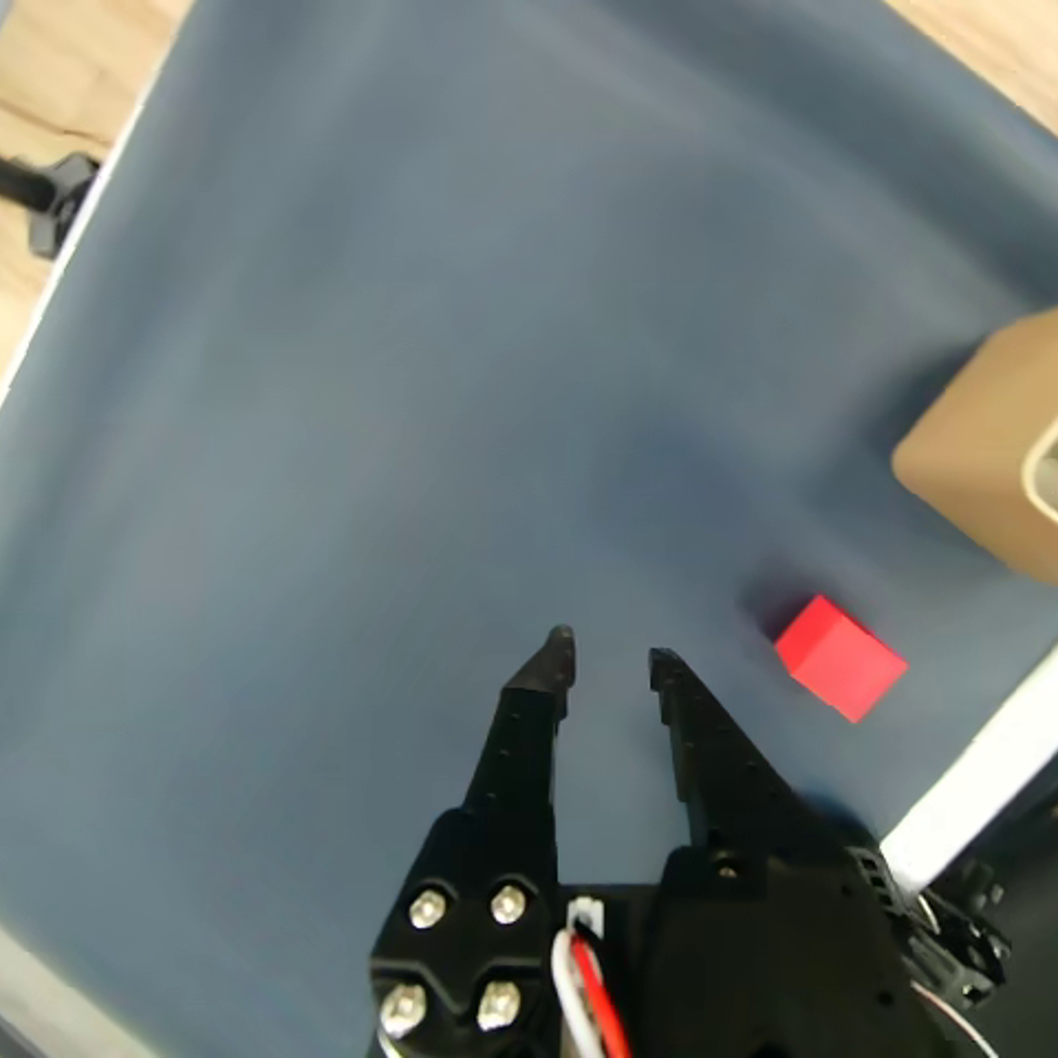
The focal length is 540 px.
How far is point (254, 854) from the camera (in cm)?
27.9
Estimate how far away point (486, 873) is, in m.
0.08
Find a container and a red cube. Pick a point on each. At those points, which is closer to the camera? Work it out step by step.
Container: pixel (986, 461), depth ~ 15.6 cm
Red cube: pixel (838, 657), depth ~ 20.9 cm
Compare the depths: 15.6 < 20.9
Closer to the camera: container
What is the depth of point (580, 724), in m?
0.25
